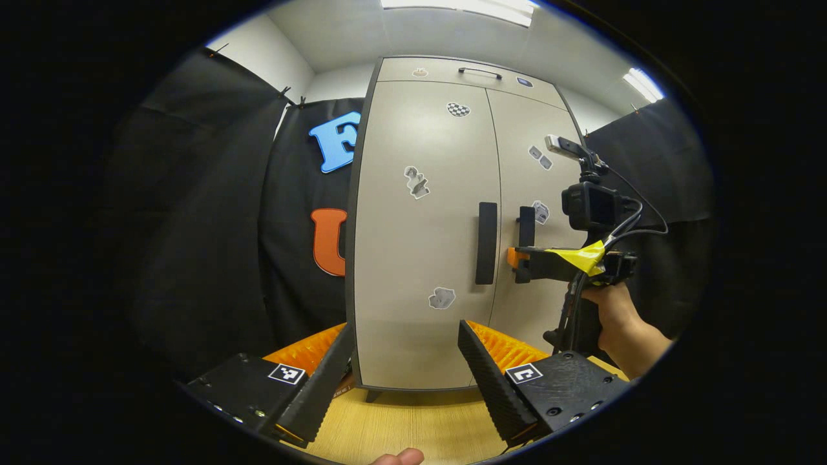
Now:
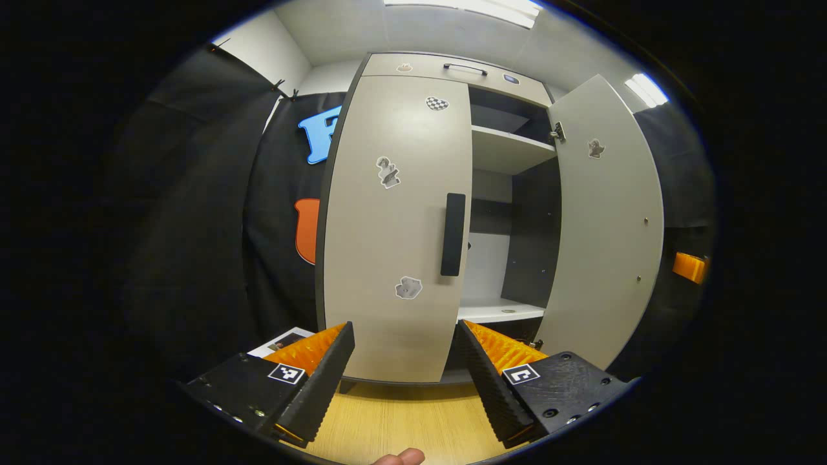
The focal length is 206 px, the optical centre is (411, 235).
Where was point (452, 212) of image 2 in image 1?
[484, 221]
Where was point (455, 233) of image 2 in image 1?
[489, 242]
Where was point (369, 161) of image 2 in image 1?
[396, 171]
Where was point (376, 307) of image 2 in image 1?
[408, 319]
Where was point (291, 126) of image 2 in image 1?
[301, 134]
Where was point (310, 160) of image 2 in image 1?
[324, 169]
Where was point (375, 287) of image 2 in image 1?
[408, 298]
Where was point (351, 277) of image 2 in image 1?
[382, 290]
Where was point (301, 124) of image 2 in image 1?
[312, 132]
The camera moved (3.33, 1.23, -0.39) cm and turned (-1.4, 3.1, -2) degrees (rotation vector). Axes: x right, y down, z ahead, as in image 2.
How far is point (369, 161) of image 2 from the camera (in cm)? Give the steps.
Same point in image 1: (396, 171)
Lens distortion: too large to triangulate
Depth ≈ 32.3 cm
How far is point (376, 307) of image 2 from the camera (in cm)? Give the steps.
Same point in image 1: (408, 319)
Lens distortion: too large to triangulate
Depth ≈ 33.7 cm
